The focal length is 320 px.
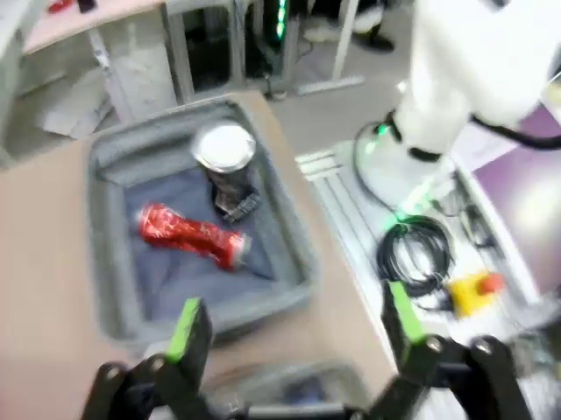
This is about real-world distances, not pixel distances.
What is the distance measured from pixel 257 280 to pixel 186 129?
8.76 inches

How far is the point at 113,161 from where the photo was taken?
1.274ft

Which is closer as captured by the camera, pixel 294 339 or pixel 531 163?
pixel 294 339

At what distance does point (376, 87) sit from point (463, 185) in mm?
1559

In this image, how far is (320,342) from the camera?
1.135 feet

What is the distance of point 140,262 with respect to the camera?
35.9 centimetres

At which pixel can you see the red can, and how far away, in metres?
(188, 233), 0.345 metres

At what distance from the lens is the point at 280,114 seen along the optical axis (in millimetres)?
1734

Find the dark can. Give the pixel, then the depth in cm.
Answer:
(226, 161), 29.3 cm

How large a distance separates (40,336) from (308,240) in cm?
36.3

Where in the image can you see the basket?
[101, 263]

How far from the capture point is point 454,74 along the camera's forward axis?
0.327m

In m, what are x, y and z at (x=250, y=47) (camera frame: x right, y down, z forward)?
(-0.179, -0.969, 1.652)

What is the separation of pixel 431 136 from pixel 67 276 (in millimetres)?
550

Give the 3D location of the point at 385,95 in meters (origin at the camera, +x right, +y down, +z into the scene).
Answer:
(0.678, -0.782, 1.899)

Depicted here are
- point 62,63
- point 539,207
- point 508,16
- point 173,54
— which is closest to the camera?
point 508,16

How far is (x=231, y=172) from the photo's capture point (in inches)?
11.66

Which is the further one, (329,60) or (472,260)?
(329,60)

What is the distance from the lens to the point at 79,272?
0.354 metres

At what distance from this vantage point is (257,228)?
1.315ft
